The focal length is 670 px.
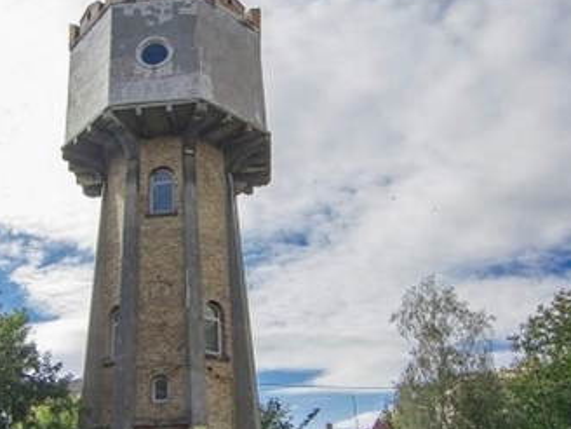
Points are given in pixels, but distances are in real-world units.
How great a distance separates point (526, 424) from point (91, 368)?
26406mm

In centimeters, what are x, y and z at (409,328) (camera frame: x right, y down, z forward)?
(615, 579, 3470)

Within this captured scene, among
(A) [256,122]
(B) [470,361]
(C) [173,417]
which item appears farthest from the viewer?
(B) [470,361]

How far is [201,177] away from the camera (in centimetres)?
2266

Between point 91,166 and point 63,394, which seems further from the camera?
point 91,166

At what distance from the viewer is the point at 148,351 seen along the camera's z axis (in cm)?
1973

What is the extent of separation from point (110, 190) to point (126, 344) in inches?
251

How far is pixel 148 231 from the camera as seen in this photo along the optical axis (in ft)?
69.9

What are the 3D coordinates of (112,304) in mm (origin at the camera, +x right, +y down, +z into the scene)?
(-5759, 2974, 21552)

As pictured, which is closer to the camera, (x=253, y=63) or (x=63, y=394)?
(x=63, y=394)

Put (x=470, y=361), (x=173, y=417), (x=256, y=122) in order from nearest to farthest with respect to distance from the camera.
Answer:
1. (x=173, y=417)
2. (x=256, y=122)
3. (x=470, y=361)

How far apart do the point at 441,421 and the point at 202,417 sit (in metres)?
17.4

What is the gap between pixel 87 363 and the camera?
847 inches

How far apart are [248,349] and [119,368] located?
4.28 metres

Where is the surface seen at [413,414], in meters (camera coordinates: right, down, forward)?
(6.06, 9.62, 32.89)

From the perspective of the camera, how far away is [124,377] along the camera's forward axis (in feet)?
62.6

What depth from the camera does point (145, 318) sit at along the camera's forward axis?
20093 mm

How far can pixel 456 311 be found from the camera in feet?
113

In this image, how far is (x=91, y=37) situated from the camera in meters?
23.7

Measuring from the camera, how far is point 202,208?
22.2 meters

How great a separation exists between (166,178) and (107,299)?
4.55m

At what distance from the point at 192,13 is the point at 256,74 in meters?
3.23

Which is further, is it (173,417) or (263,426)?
(263,426)
